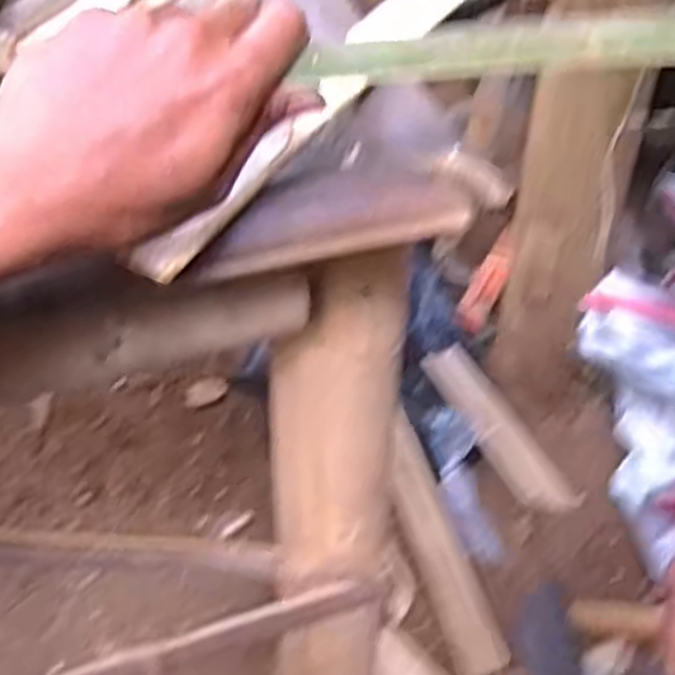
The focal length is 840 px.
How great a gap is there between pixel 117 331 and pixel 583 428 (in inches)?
32.41

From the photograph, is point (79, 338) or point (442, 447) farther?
point (442, 447)

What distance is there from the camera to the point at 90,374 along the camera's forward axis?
0.410m

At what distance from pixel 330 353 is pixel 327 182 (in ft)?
0.458

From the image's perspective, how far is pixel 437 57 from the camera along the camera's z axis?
0.320 metres

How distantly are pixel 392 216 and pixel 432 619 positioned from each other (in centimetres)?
66.8

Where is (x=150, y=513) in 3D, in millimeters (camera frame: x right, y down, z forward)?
(-232, 212, 1043)

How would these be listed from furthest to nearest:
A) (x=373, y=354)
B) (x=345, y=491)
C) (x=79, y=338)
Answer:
1. (x=345, y=491)
2. (x=373, y=354)
3. (x=79, y=338)

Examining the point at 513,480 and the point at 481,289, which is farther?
the point at 481,289

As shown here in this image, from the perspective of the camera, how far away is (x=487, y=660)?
35.90 inches

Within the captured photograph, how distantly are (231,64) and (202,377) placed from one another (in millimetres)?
920

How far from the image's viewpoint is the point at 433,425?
3.454ft

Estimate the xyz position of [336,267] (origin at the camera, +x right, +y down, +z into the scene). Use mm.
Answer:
(-1, -39, 457)

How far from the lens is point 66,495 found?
41.51 inches

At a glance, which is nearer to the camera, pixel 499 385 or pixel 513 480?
pixel 513 480

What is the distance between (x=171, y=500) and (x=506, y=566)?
0.399 meters

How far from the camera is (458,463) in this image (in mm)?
1034

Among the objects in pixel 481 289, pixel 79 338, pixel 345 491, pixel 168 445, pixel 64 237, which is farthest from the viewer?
pixel 481 289

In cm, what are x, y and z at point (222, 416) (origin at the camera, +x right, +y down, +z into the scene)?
(-15.7, 10.4, 114.2)

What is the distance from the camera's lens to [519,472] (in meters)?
1.035

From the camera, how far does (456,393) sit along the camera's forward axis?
107.6cm

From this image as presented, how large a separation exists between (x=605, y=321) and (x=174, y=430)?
56.2cm

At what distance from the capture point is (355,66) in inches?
12.55
